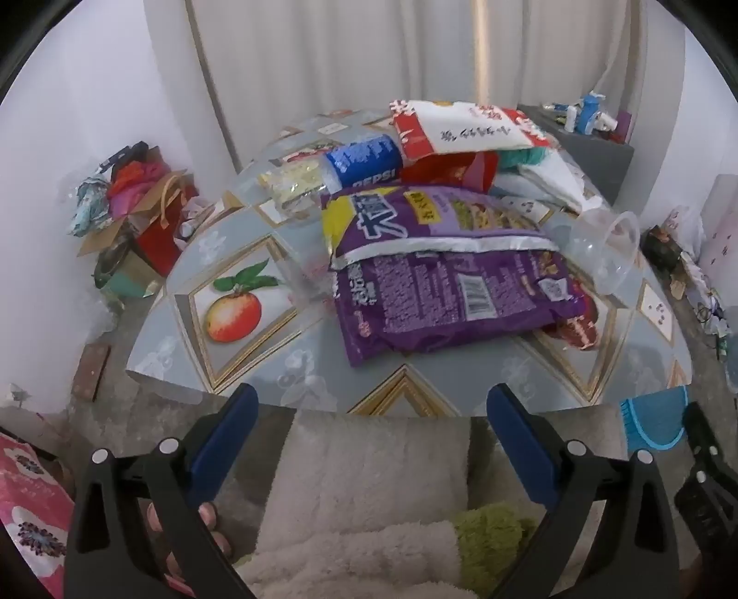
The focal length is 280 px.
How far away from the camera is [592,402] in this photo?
15.7 centimetres

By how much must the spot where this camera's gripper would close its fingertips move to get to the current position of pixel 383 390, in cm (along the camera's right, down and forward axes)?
(1.0, 1.9, 5.5)

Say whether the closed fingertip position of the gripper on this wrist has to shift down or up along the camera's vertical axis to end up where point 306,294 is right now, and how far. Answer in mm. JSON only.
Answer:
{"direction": "up", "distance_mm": 49}

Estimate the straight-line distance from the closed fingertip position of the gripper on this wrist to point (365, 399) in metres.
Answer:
0.058

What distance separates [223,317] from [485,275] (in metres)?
0.223

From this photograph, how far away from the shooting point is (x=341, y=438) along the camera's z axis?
188 mm

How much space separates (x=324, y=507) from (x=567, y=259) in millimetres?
314

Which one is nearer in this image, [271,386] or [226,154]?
[271,386]

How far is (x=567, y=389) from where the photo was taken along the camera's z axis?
0.167m

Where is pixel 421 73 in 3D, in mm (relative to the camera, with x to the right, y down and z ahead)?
(206, -939, 821)

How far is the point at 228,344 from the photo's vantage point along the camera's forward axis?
0.214 metres

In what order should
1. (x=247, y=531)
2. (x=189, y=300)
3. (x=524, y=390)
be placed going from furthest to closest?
1. (x=247, y=531)
2. (x=189, y=300)
3. (x=524, y=390)

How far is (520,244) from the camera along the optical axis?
21.4 cm

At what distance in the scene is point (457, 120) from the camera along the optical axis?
0.251 m

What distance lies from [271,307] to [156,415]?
0.870 metres

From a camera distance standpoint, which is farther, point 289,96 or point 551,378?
point 289,96

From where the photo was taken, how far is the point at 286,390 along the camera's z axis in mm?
190

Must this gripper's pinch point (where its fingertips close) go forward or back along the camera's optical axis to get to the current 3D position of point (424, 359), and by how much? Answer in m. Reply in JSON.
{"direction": "forward", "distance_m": 0.066}

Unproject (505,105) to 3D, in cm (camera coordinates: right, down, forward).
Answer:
(54.6, -82.2, 81.6)

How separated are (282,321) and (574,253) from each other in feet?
0.986

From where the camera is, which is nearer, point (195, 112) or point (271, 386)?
point (271, 386)

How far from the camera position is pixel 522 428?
0.257ft

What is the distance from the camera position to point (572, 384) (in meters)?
0.168

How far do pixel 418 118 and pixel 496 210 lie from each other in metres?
0.135

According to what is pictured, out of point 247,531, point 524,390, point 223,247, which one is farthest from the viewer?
point 247,531

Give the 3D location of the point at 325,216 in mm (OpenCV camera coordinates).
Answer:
(-40, -86, 249)

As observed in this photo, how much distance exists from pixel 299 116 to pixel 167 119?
55.7 cm
